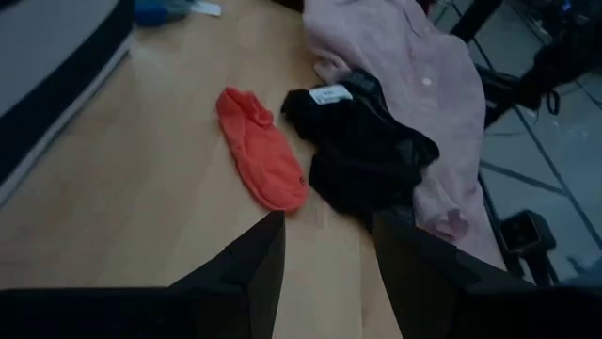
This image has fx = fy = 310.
Direction to move the gripper sideways, away from the red sock at pixel (259, 150): right.
The red sock at pixel (259, 150) lies, in relation to the black garment at pixel (362, 150), on the left side of it in the image.
